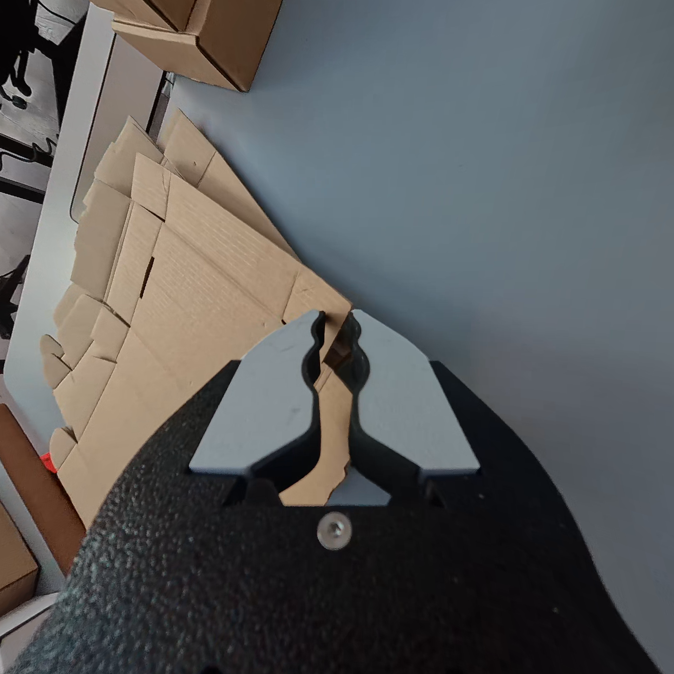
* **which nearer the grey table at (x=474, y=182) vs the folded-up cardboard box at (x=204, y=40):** the grey table
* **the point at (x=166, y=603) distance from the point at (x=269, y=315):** 15.9 cm
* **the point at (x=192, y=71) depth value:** 21.8 cm
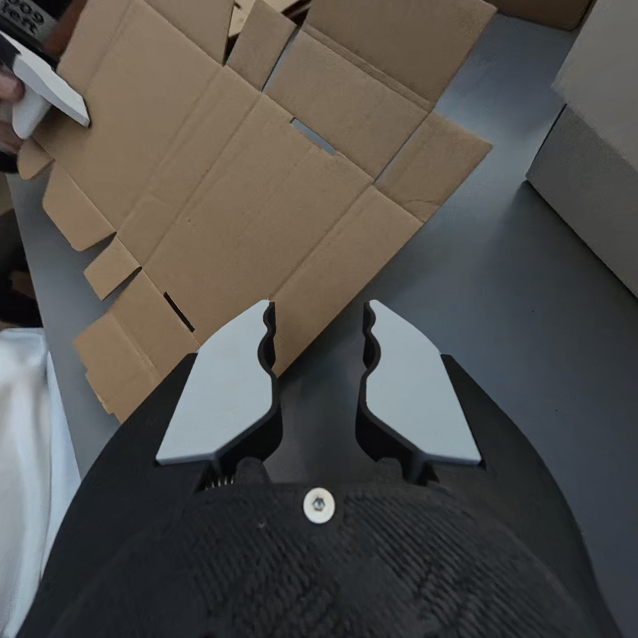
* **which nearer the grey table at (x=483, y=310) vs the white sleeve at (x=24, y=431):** the grey table
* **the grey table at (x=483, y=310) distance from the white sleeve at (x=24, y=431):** 37.3 cm
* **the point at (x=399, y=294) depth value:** 17.6 cm
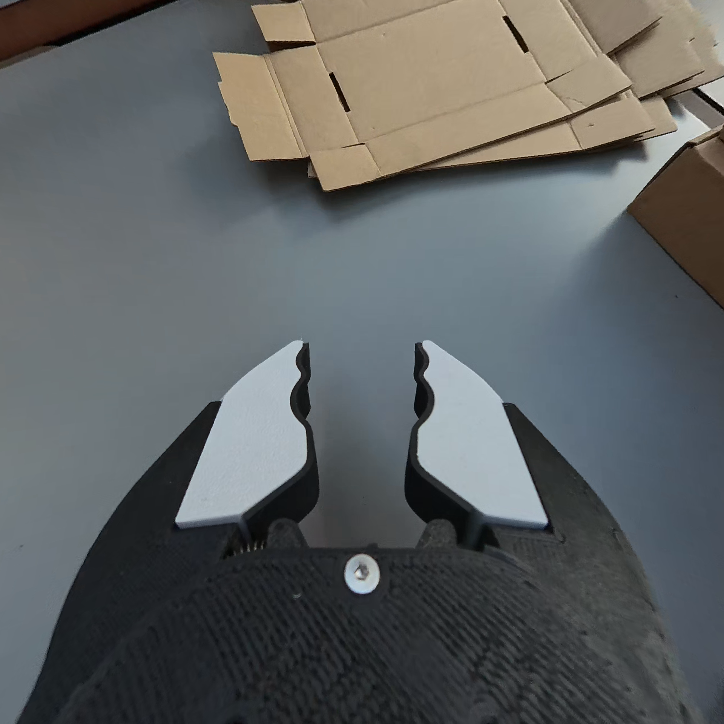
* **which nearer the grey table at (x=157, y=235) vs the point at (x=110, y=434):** the point at (x=110, y=434)
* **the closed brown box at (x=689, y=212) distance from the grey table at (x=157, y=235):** 34.7 cm
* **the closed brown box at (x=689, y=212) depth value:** 17.2 cm
